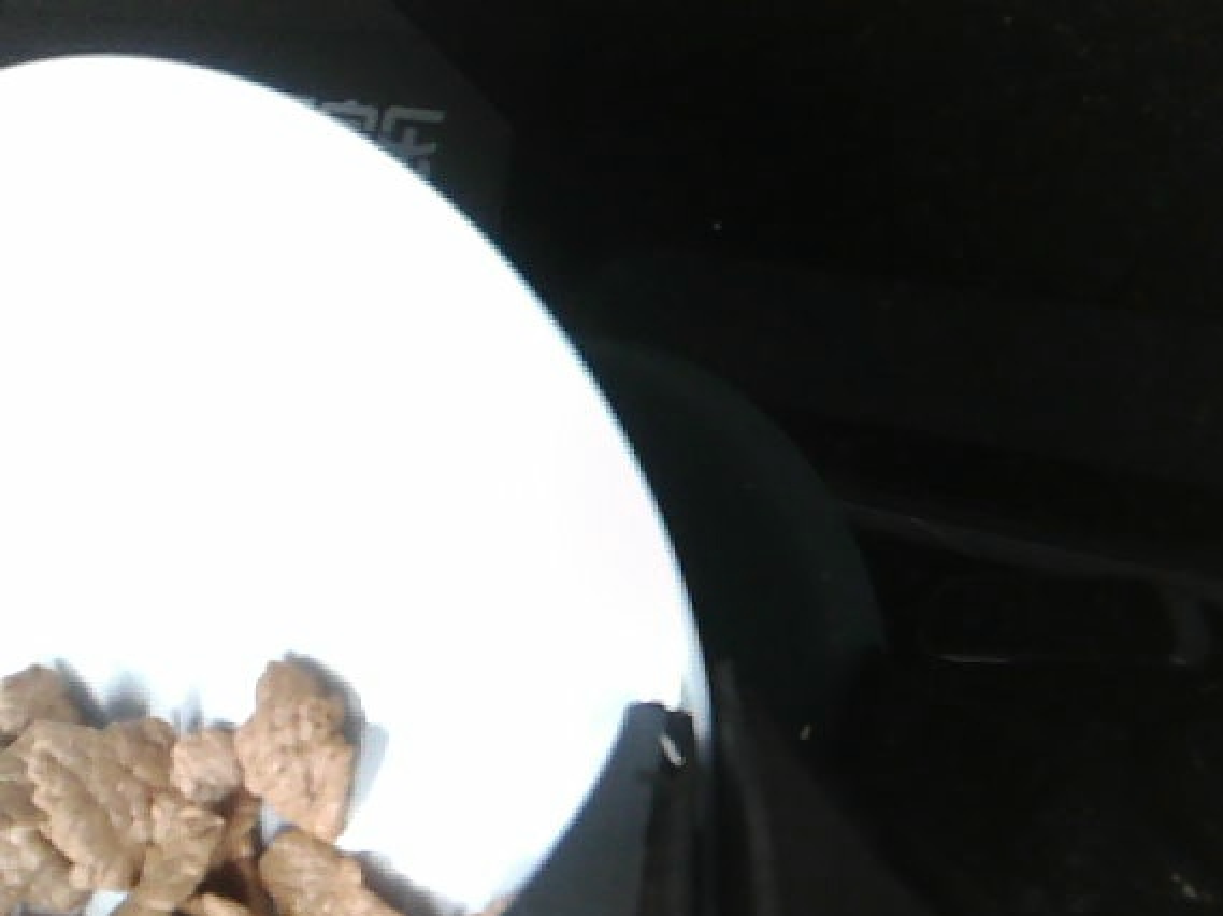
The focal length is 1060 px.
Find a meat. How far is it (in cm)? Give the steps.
Location: (293, 751)
Edge pixels: (275, 810), (329, 691)
Span in pixels = √((329 − 275)² + (810 − 691)²) = 131 px
Physical span ≈ 1.7 cm
Distance from the camera = focal length × physical span ÷ span in pixels = 1060 × 1.7 ÷ 131 = 13.8 cm
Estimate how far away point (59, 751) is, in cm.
14.4
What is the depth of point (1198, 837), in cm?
14.6
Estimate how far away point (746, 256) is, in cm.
17.9
